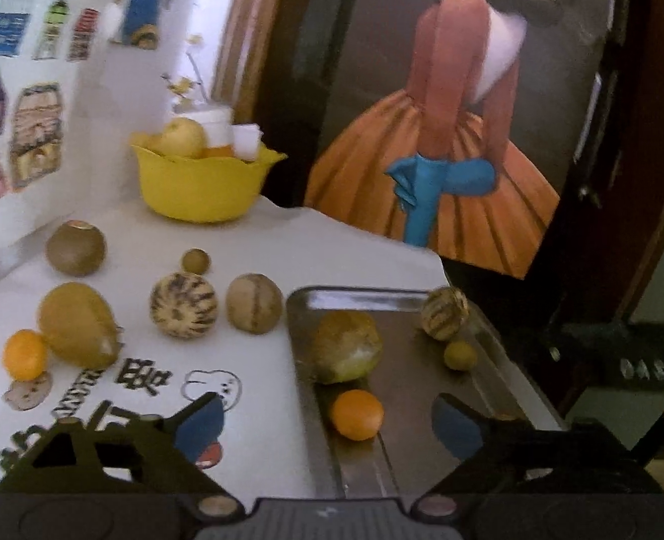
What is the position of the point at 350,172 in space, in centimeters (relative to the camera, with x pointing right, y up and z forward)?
(4.1, 21.7, 81.4)

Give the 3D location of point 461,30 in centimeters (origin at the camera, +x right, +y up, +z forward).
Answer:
(28.0, 53.1, 65.9)

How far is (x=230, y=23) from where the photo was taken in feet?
1.614

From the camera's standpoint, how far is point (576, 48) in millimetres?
640

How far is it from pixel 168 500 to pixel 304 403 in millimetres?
193

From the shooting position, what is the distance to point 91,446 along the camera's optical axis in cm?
6.8

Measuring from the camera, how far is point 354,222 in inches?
34.04

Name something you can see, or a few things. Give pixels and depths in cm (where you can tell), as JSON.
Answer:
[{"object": "orange skirt", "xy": [460, 219], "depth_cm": 84.5}, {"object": "metal tray", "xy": [515, 361]}, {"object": "white table", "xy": [249, 240], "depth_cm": 46.9}, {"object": "pale yellow fruit", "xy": [183, 137], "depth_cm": 37.8}]

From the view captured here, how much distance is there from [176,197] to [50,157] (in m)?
0.170

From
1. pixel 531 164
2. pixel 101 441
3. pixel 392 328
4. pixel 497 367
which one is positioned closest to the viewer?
pixel 101 441

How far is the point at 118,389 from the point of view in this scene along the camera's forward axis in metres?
0.208

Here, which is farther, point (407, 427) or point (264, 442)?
point (407, 427)

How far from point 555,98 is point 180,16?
797mm

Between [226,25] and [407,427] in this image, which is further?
[226,25]

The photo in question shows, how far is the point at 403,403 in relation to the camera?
0.265 metres

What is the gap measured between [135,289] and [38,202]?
15.5 centimetres

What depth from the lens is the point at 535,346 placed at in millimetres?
189

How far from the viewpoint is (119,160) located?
0.446 metres
